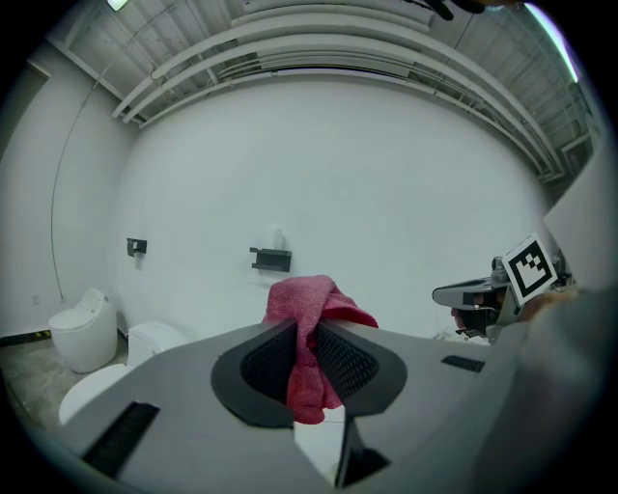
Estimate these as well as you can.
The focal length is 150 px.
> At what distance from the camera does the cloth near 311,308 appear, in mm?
About 110 millimeters from the camera.
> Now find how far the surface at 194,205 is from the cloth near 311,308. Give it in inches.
It comes to 37.7 inches.
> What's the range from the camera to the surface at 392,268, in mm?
It's roughly 621 millimeters from the lens.
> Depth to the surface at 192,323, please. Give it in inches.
That's 26.5 inches.
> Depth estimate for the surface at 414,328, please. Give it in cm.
Around 58.8 centimeters.
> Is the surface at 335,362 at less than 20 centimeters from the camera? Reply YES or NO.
YES
